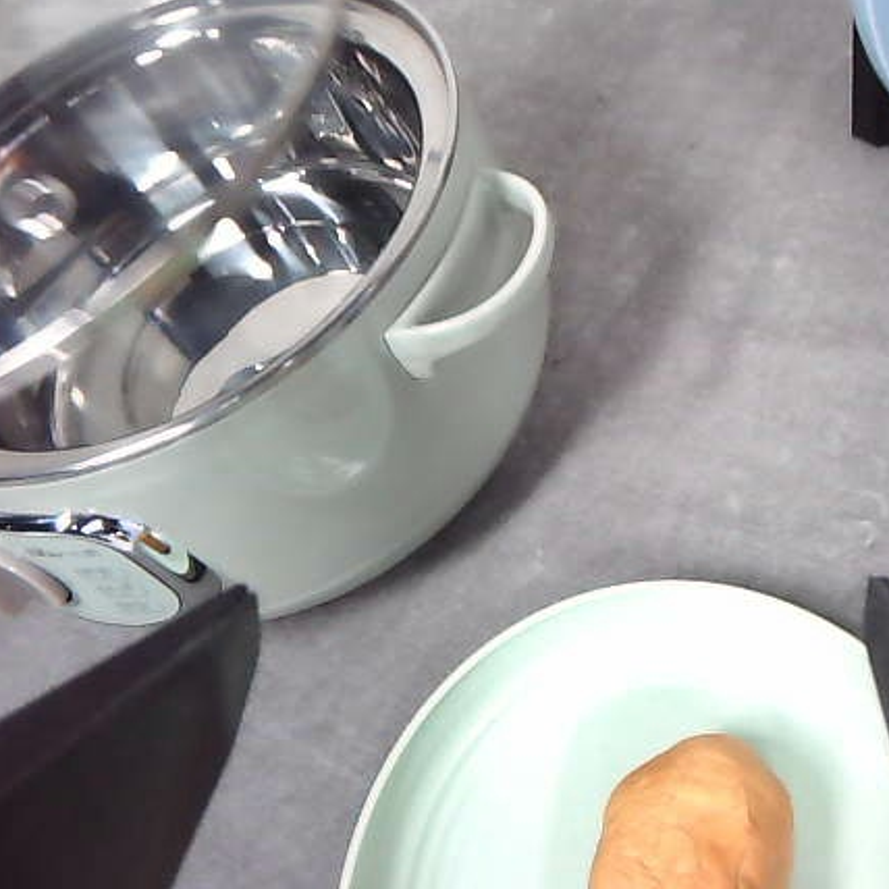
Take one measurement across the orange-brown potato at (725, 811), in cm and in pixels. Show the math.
Physical size ≈ 5.2 cm
Endpoints: (605, 811), (792, 811)
Apparent size = 792 − 605 = 187 px
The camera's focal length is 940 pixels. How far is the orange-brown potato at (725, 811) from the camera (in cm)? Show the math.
Distance = focal length × physical size / apparent size = 940 × 5.2 / 187 = 26.1 cm
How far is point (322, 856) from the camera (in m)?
0.325
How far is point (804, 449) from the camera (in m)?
0.366
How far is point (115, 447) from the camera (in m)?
0.270
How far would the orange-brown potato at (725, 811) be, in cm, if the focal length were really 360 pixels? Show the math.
Distance = focal length × physical size / apparent size = 360 × 5.2 / 187 = 10.0 cm
